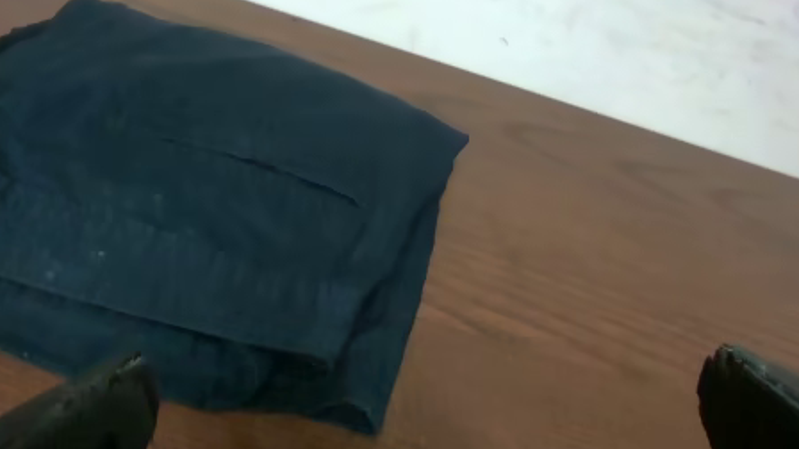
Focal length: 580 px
How far should the hand move laterally to line up with the black garment seen at (150, 191) in metres? Round it. Digits only. Positive means left.
0.13
distance camera the black garment seen at (150, 191)
Report lengths in metres. Round it. Digits only.
0.27
